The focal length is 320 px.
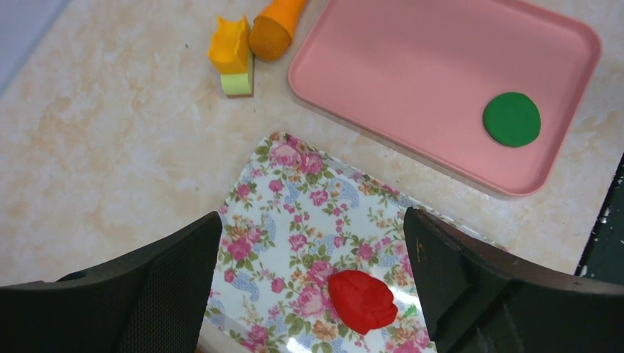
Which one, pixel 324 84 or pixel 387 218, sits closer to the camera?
pixel 387 218

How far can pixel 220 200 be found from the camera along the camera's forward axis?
0.363 m

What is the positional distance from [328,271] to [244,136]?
18.1 centimetres

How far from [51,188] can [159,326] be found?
1.345ft

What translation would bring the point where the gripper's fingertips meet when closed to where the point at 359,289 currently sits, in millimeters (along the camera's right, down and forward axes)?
(42, 93, 167)

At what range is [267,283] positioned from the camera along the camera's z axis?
338 mm

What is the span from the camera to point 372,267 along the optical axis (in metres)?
0.332

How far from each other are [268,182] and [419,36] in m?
0.251

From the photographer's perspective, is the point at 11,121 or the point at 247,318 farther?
the point at 11,121

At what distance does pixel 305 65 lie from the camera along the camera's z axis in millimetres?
386

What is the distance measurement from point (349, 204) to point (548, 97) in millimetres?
254

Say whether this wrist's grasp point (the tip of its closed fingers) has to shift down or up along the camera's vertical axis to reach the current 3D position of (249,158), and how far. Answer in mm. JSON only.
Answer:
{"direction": "up", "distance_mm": 40}

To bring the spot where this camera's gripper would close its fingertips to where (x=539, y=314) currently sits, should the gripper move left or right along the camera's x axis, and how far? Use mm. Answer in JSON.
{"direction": "right", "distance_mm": 43}

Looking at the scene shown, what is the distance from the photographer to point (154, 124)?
389 mm

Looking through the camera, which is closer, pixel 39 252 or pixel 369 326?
pixel 369 326

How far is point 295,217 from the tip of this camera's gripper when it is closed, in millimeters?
203

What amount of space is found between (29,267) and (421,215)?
45.4 centimetres

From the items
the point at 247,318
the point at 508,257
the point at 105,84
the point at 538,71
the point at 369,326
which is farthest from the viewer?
the point at 105,84

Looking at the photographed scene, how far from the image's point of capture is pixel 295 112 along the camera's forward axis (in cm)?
37.7

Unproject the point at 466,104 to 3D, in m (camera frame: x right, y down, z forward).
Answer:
(0.169, -0.082, 0.359)

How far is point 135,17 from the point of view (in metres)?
0.423

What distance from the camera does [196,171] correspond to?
1.222ft

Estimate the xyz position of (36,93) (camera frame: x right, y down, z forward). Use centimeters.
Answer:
(-36.9, -10.9, 41.2)

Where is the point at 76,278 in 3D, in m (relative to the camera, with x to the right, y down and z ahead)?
(-0.056, 0.024, 0.073)

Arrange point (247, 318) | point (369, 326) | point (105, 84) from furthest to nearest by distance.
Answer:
point (105, 84) → point (247, 318) → point (369, 326)

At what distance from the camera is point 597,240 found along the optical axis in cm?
32.1

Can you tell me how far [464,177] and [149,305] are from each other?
1.098 feet
